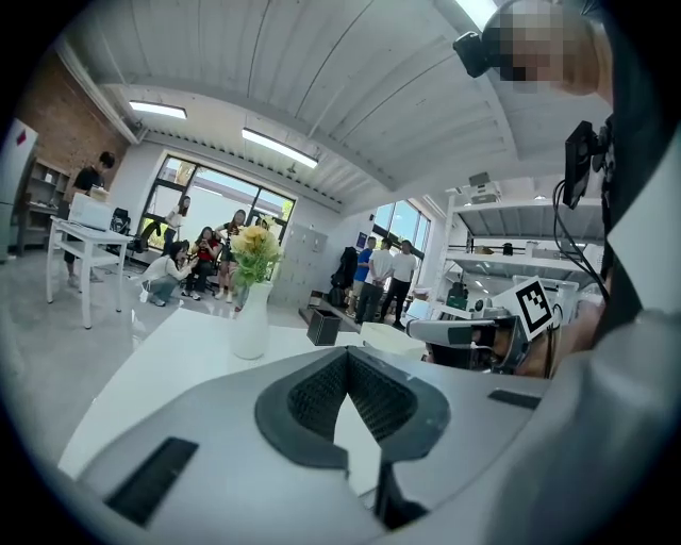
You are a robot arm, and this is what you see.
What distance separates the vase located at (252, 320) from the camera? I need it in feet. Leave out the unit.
1.2

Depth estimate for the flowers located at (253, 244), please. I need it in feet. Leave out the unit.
1.2

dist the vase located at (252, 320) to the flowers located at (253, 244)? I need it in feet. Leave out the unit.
0.6

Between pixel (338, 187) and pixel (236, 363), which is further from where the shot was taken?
pixel (338, 187)

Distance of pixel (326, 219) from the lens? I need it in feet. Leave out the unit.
13.6

